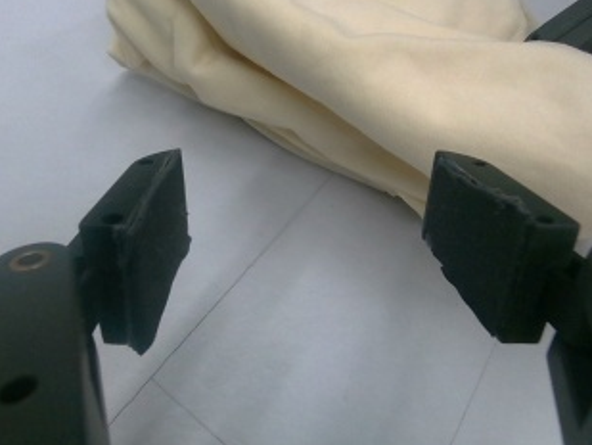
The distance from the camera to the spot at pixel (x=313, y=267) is 16.4 centimetres.
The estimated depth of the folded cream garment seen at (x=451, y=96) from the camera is 13.3 centimetres.
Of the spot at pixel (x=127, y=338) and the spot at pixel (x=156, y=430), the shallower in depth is the spot at pixel (x=127, y=338).
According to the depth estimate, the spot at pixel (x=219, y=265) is 15.5 centimetres from the camera.
